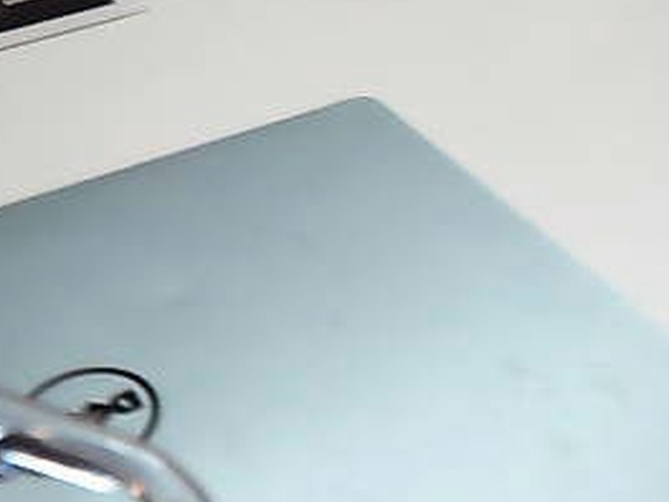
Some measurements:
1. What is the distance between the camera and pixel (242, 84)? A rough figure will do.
approx. 507 mm
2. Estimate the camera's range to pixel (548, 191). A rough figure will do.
approx. 438 mm
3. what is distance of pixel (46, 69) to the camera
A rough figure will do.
approx. 521 mm
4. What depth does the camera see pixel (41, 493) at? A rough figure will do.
approx. 296 mm
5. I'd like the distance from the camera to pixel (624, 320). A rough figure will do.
approx. 347 mm
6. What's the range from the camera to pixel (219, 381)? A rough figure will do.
approx. 328 mm
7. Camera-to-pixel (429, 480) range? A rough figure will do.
approx. 299 mm
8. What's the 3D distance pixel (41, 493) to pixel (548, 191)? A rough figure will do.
approx. 228 mm
